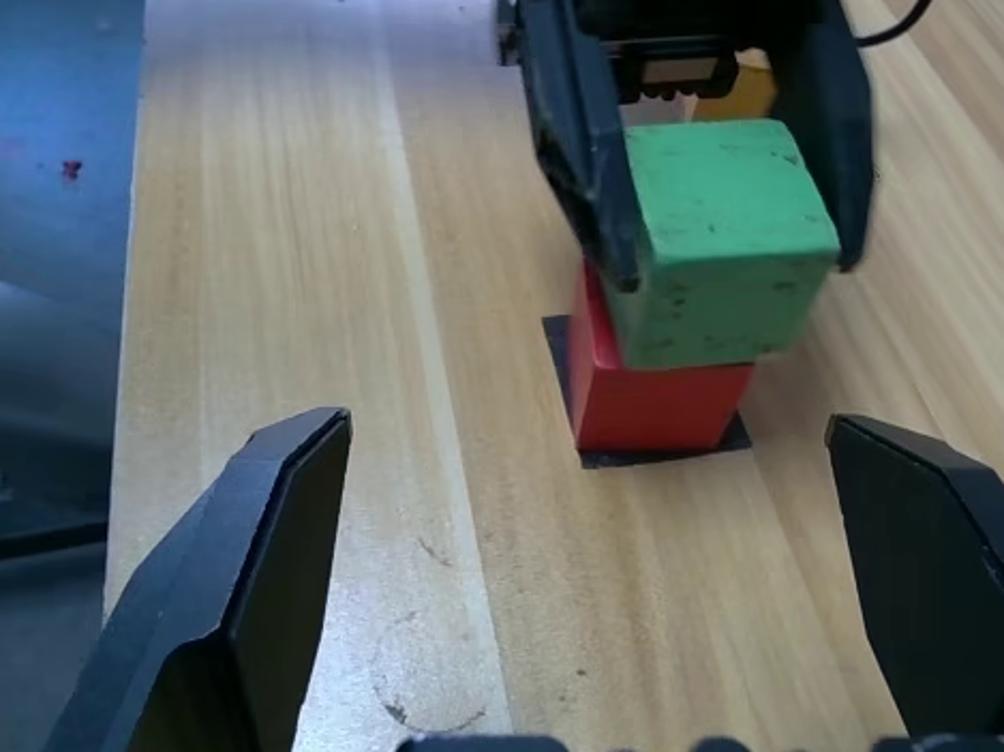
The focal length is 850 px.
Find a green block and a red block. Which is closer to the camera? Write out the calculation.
Green block: at (722, 228), depth ≈ 16.8 cm
Red block: at (653, 397), depth ≈ 20.5 cm
Compare the depths: 16.8 < 20.5
Answer: green block
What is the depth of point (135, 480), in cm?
21.3
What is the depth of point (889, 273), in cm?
26.9
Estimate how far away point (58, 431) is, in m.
0.420
